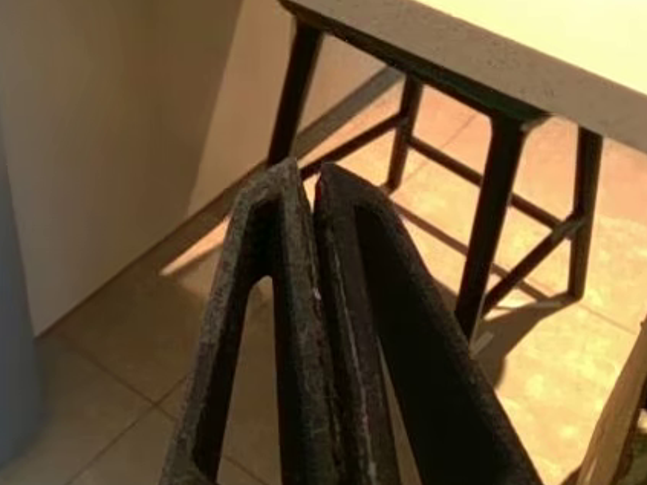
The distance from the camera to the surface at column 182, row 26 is 1.28 metres.
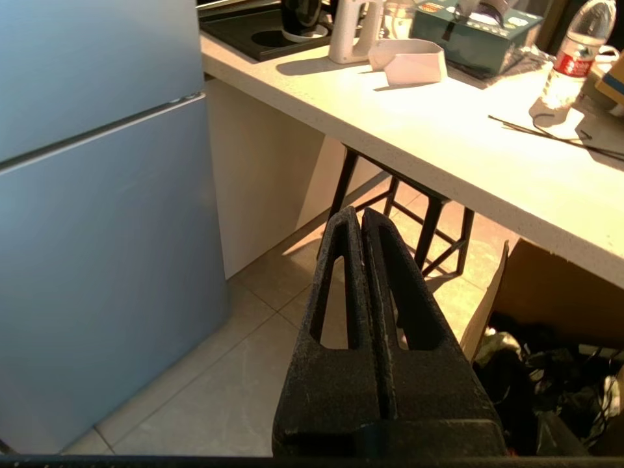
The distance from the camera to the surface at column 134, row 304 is 0.96 metres.
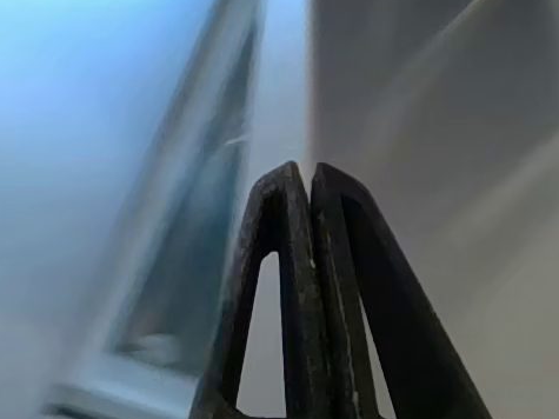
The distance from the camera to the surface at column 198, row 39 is 0.60 metres.
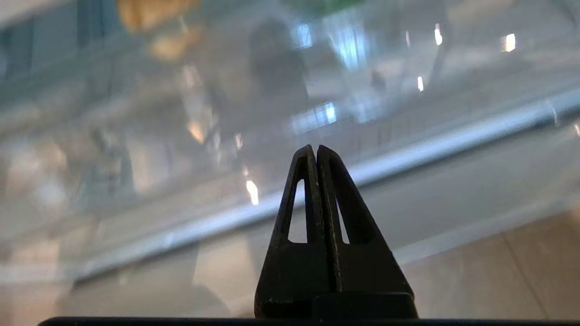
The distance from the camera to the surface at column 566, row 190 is 0.21 metres.
